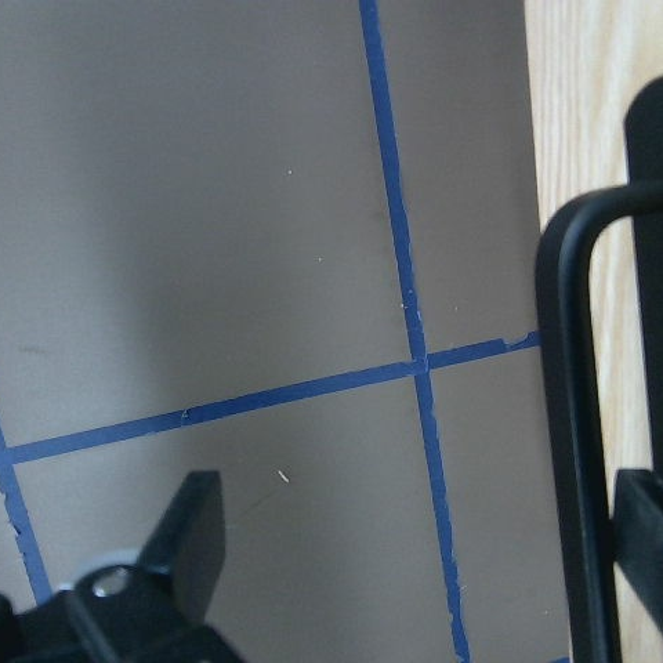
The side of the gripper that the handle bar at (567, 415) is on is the right.
